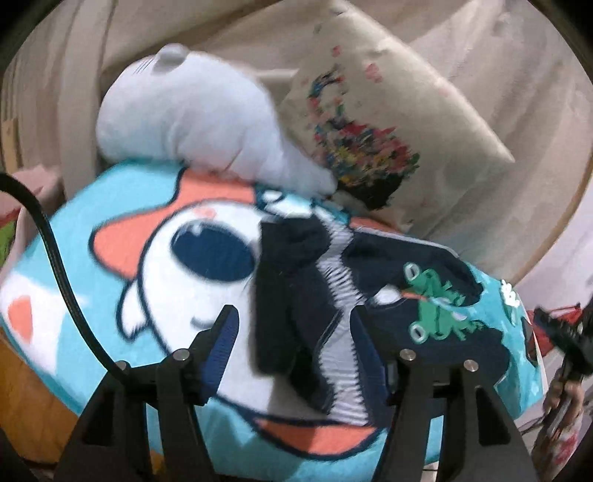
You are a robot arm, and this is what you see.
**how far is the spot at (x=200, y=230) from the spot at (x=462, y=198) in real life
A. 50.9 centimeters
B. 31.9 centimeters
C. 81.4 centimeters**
A.

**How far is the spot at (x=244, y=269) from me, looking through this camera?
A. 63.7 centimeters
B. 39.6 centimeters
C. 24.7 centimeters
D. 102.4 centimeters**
C.

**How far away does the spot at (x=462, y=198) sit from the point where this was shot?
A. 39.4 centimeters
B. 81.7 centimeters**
A.

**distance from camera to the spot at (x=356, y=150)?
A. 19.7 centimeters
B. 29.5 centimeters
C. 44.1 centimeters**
B.

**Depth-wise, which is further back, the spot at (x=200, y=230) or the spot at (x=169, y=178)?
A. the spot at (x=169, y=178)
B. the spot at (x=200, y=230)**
A.

